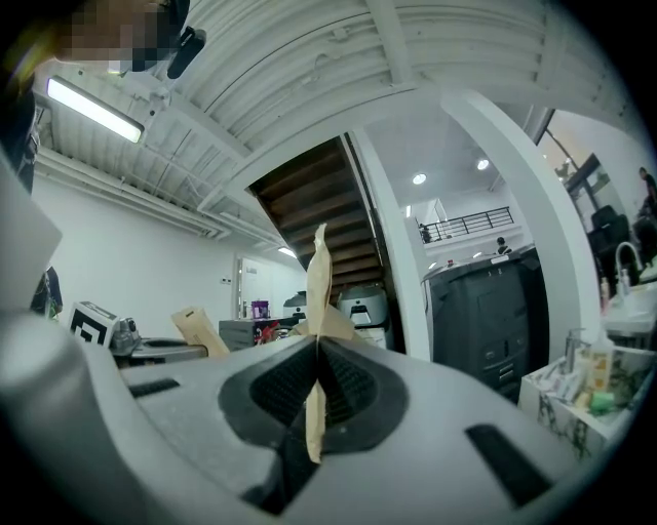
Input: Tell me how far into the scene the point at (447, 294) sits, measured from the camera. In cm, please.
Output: Approximately 69.6 centimetres.
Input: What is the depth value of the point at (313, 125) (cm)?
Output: Approximately 106.4 centimetres.
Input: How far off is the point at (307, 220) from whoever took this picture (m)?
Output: Approximately 2.049 metres.
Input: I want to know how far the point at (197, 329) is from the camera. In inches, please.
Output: Approximately 6.8 inches.
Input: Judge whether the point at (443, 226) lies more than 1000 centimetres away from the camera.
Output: No.
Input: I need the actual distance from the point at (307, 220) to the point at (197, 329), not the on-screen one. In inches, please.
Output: Approximately 78.1 inches.
